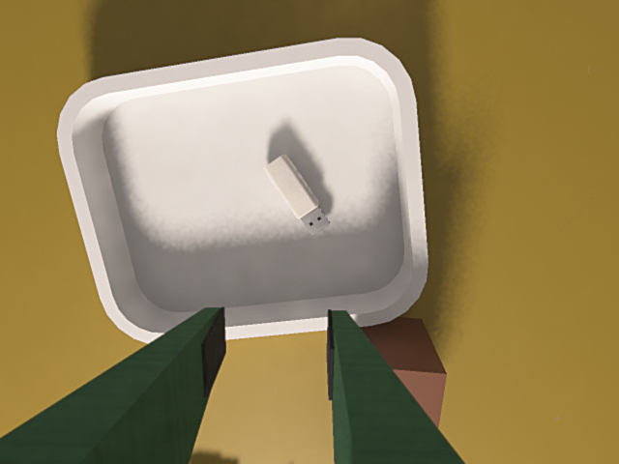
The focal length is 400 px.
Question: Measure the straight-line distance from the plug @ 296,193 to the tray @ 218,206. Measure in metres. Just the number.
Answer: 0.047

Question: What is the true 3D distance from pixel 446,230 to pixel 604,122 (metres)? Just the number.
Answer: 0.095

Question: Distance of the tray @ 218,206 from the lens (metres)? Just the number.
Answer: 0.228

